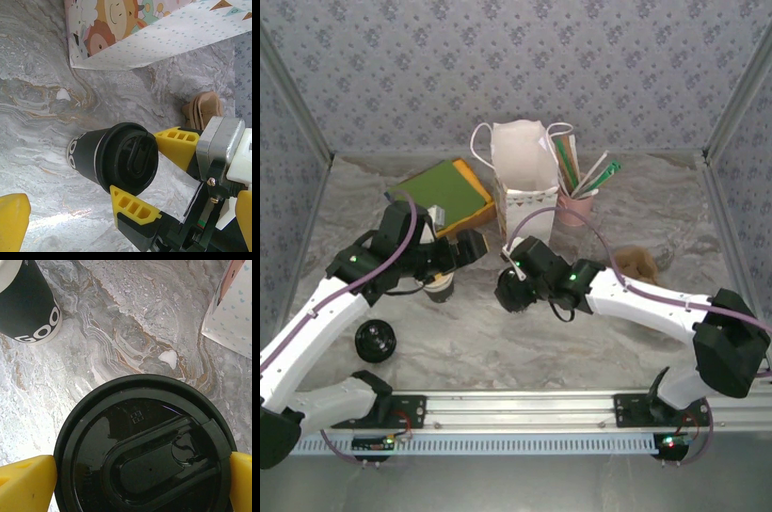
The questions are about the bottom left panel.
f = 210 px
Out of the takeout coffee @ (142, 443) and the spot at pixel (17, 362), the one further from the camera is the spot at pixel (17, 362).
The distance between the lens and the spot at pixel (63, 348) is 237 mm.
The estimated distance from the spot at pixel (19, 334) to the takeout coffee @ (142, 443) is 178 mm.
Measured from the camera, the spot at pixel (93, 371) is 227 mm away.
